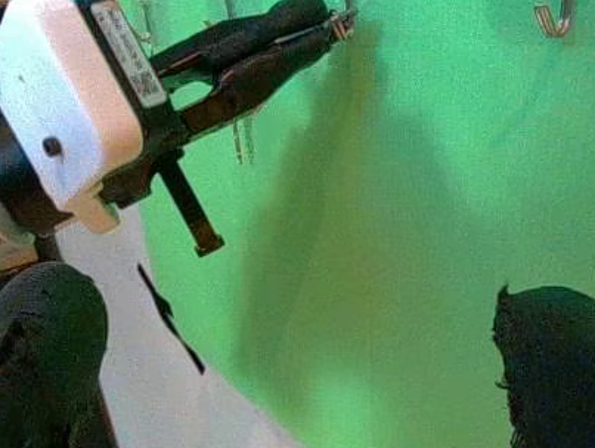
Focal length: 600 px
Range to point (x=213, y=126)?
roughly 23.5 centimeters
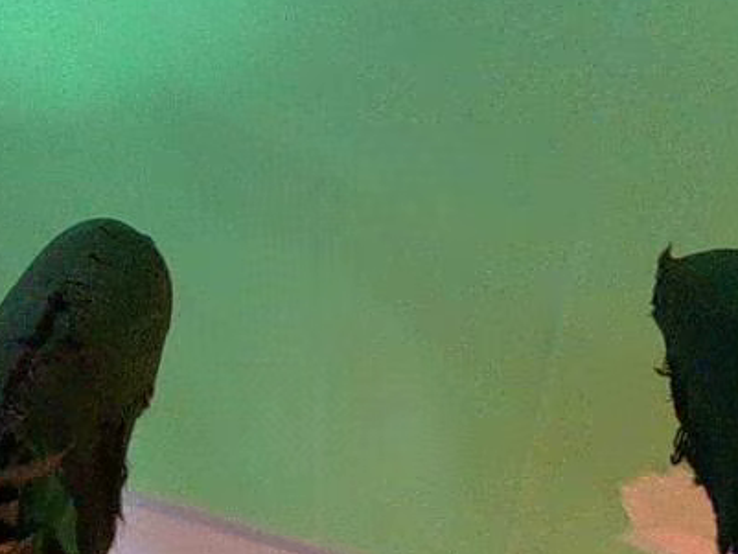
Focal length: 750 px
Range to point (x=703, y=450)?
roughly 8.7 centimeters
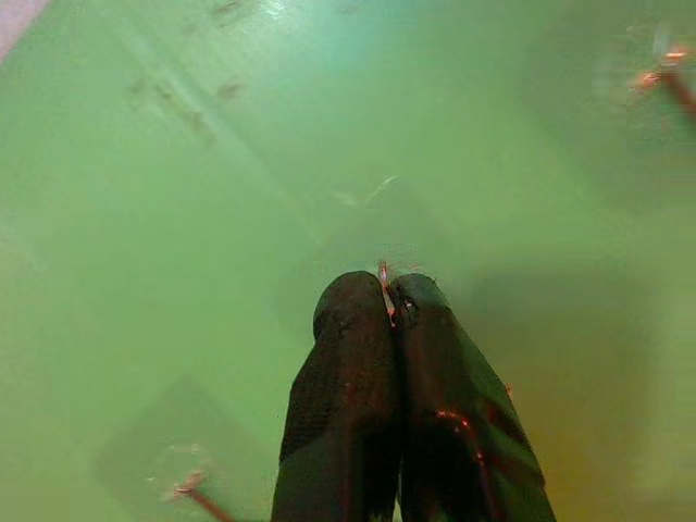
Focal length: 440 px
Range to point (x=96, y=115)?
roughly 15.1 centimeters
